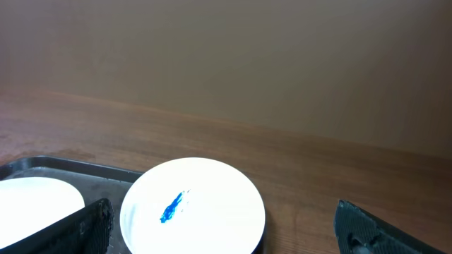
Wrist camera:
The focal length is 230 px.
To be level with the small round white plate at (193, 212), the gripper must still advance 16cm.
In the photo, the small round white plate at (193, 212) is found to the left of the gripper.
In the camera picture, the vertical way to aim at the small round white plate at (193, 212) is down.
